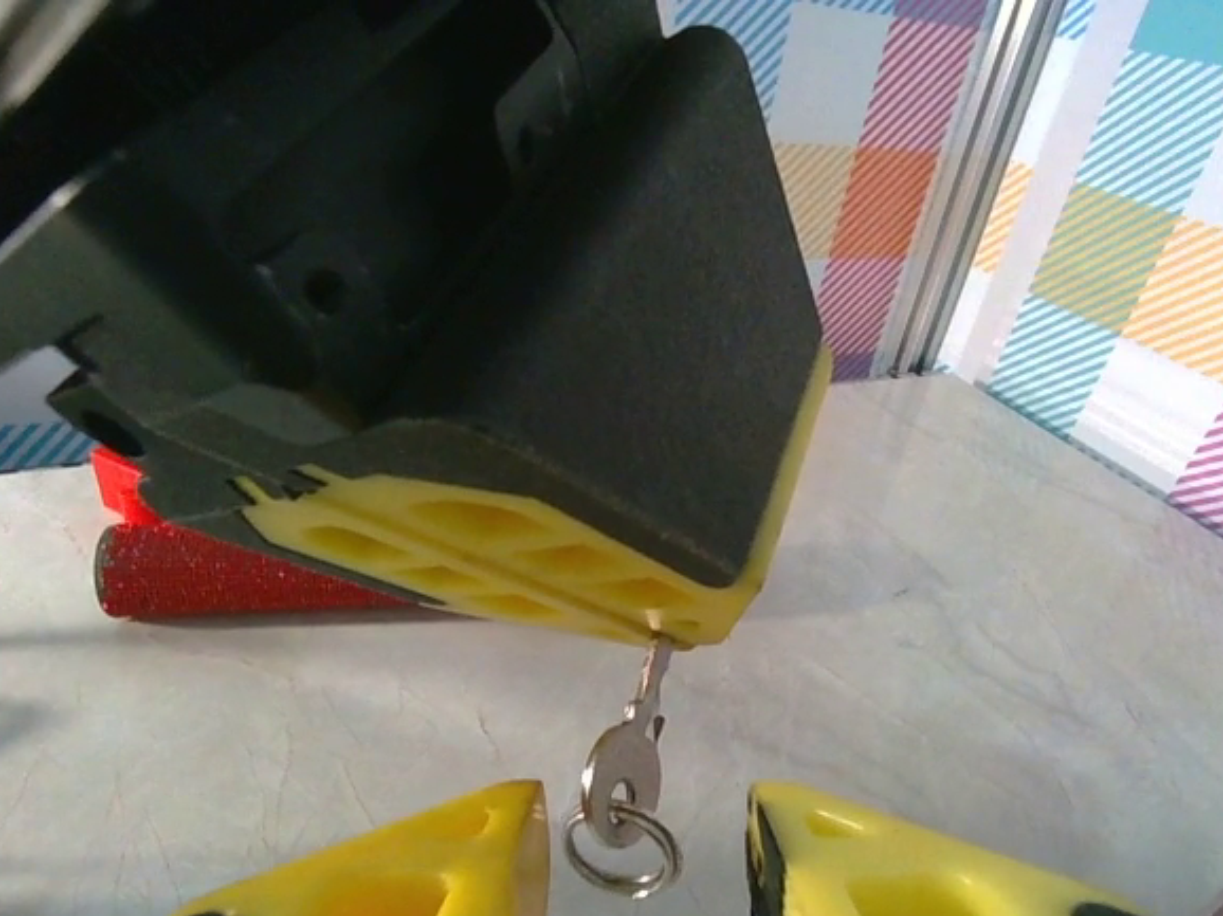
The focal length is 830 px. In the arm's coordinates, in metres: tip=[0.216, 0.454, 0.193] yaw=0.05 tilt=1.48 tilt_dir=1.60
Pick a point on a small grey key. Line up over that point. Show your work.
Small grey key: at (642, 733)
Going straight down, the gripper lands at: (648, 824)
Offset right in the image ≈ -0.001 m
Offset up in the image ≈ 0.011 m
Image right, in the arm's axes = (cos(yaw), sin(yaw)) = (cos(0.05), sin(0.05)) = (0.999, 0.050)
Image up, in the arm's axes = (-sin(yaw), cos(yaw)) = (-0.050, 0.999)
Move = offset right · image right + offset up · image up = -0.001 · (0.999, 0.050) + 0.011 · (-0.050, 0.999) = (-0.002, 0.011) m
Goal = tip + move = (0.216, 0.454) + (-0.002, 0.011) = (0.214, 0.465) m
Length of the move = √((-0.002)² + 0.011²) = 0.011 m
Lined up already (within 0.02 m)? 0.011 < 0.02, so yes
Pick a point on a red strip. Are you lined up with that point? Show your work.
Red strip: at (223, 572)
Going straight down, the gripper lands at: (648, 824)
Offset right in the image ≈ -0.152 m
Offset up in the image ≈ 0.216 m
Image right, in the arm's axes = (cos(yaw), sin(yaw)) = (cos(0.05), sin(0.05)) = (0.999, 0.050)
Image up, in the arm's axes = (-sin(yaw), cos(yaw)) = (-0.050, 0.999)
Move = offset right · image right + offset up · image up = -0.152 · (0.999, 0.050) + 0.216 · (-0.050, 0.999) = (-0.163, 0.208) m
Goal = tip + move = (0.216, 0.454) + (-0.163, 0.208) = (0.053, 0.662) m
Length of the move = √((-0.163)² + 0.208²) = 0.264 m
Lined up (within 0.02 m)? 0.264 ≥ 0.02, so no
